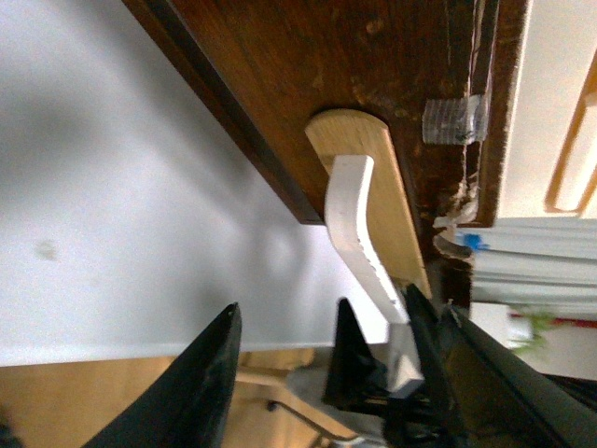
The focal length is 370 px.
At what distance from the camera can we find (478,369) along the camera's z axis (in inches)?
3.13

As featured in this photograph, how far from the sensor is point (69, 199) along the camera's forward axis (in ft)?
0.647

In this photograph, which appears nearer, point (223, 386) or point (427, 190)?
point (223, 386)

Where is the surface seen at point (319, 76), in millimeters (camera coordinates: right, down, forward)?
(6, -46, 112)

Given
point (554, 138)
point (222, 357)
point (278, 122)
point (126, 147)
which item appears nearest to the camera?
point (222, 357)

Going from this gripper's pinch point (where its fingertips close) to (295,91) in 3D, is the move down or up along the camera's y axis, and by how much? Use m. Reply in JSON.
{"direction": "up", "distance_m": 0.066}

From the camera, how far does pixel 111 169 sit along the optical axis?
0.220 m

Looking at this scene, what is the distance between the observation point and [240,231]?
13.26 inches

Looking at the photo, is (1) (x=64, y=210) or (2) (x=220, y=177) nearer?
(1) (x=64, y=210)

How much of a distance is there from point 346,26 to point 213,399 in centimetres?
9.5

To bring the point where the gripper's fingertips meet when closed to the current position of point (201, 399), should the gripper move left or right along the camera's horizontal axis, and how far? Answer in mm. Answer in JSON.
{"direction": "left", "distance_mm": 28}

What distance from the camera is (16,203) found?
0.175 m

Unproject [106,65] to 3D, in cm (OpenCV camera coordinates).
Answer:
(-11.3, -9.6, 21.7)

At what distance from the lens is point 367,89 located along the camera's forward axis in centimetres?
11.2

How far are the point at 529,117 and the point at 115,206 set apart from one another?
29.9cm

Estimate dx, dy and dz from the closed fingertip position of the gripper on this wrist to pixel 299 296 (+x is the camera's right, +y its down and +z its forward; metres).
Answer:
(-0.007, 0.059, 0.345)

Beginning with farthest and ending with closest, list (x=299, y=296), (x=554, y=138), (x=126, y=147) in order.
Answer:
(x=299, y=296) > (x=554, y=138) > (x=126, y=147)

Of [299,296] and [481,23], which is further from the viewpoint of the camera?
[299,296]

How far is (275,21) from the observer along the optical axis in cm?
9.9

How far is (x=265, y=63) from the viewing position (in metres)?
0.113

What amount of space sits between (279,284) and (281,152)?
0.262 metres

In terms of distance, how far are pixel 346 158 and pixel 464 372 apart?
0.271ft

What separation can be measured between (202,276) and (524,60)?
264 mm

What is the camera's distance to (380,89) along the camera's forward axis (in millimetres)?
110

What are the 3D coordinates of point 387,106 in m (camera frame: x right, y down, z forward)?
(0.028, -0.038, 0.116)

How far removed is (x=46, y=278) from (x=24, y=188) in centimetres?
4.6

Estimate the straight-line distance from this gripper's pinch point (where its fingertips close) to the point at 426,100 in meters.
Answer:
0.067
